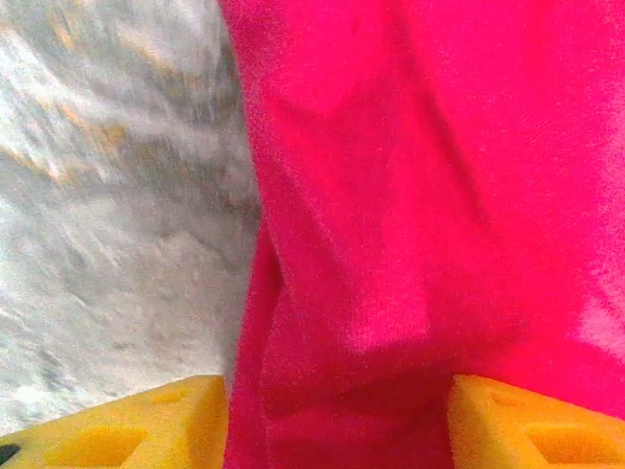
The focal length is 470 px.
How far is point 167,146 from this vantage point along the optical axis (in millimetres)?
98

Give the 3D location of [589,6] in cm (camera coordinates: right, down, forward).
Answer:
(6.2, -5.1, 10.0)

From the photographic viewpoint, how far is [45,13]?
0.288 ft

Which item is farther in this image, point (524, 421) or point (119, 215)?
point (119, 215)

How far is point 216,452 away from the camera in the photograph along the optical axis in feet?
0.290

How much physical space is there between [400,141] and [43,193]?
0.073 metres

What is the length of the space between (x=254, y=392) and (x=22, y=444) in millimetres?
49

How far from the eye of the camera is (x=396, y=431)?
10.6 centimetres

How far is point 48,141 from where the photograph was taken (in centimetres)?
9.3

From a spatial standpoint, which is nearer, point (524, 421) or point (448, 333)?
point (524, 421)

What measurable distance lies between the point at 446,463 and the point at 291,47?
9.5 cm

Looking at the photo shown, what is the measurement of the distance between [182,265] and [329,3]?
0.063 meters

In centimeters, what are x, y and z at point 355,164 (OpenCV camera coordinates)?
(0.9, -1.5, 9.8)

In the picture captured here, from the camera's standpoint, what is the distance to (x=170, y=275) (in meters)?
0.104

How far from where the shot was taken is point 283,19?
3.63 inches

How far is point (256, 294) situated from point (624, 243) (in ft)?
0.282

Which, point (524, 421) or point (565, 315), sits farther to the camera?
point (565, 315)

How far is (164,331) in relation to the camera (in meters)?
0.106

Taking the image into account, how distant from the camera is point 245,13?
0.304ft

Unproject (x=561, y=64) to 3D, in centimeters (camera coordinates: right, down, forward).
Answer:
(5.5, -3.8, 10.1)

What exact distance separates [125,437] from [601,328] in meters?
0.102
